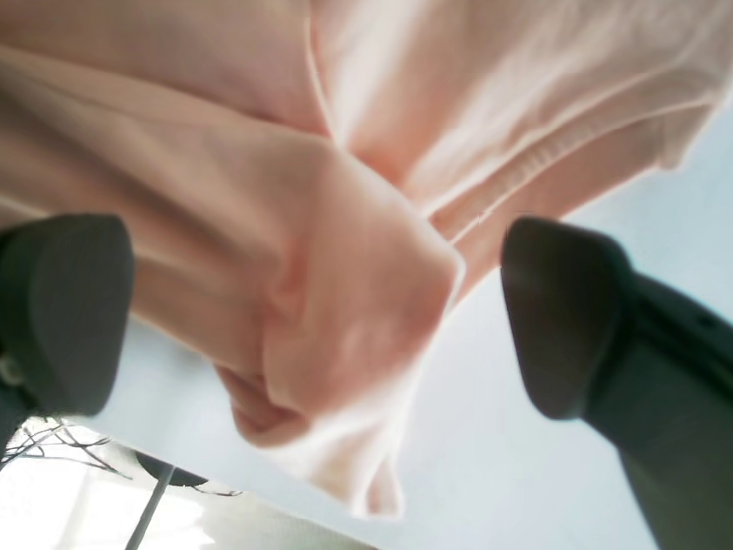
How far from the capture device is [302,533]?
1.054m

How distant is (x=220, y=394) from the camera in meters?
0.169

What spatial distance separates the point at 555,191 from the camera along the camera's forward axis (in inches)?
5.59

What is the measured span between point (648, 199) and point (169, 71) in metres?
0.161

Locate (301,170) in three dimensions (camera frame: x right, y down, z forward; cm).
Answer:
(-1.7, -2.7, 12.1)

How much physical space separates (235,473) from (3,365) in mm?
130

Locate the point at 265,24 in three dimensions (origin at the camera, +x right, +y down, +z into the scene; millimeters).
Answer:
(-25, -61, 115)

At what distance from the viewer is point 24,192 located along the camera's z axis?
11.6 cm

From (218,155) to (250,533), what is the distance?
112.4 centimetres

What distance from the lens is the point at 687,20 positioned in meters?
0.136

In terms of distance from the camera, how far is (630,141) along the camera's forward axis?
0.473ft

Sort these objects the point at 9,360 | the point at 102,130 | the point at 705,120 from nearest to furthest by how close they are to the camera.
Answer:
the point at 9,360, the point at 102,130, the point at 705,120

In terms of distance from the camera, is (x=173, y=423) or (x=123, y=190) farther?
(x=173, y=423)

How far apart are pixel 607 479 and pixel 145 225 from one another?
0.629 ft

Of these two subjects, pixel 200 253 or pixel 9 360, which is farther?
pixel 200 253

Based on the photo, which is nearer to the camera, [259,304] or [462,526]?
[259,304]

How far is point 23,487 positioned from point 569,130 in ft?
3.970

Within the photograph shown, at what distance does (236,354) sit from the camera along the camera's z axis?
0.129 meters

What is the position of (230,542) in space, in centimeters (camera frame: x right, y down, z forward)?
(-30.5, 59.9, 103.5)

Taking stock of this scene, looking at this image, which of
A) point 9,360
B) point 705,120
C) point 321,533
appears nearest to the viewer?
point 9,360

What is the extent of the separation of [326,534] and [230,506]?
0.224 m

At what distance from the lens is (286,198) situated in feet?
0.399

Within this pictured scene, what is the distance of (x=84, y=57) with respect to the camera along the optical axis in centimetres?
11.5
